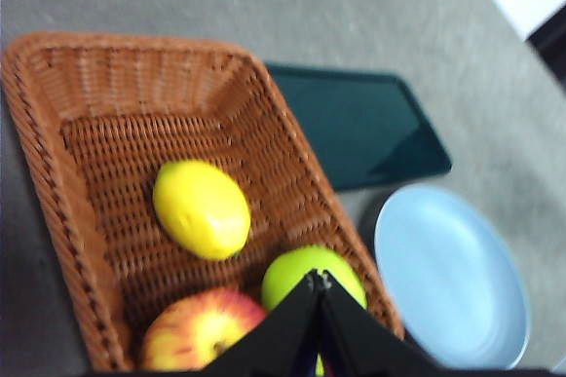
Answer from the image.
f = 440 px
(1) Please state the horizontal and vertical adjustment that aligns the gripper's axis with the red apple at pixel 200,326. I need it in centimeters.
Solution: 6.3 centimeters left / 7.7 centimeters down
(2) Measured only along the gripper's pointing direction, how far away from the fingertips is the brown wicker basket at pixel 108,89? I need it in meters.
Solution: About 0.233 meters
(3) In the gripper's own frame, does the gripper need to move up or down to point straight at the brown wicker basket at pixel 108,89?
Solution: Up
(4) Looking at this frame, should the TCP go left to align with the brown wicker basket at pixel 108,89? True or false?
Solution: True
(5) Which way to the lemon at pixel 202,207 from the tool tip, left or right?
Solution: Left
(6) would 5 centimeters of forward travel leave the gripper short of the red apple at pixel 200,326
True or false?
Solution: True
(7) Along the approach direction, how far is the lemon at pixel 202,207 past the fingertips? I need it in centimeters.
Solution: About 15.3 centimeters
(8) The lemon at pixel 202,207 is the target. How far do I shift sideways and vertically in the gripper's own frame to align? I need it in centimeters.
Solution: 7.6 centimeters left / 3.7 centimeters down
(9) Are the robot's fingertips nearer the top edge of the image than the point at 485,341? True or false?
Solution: True
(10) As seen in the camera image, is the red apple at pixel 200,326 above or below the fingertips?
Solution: Below
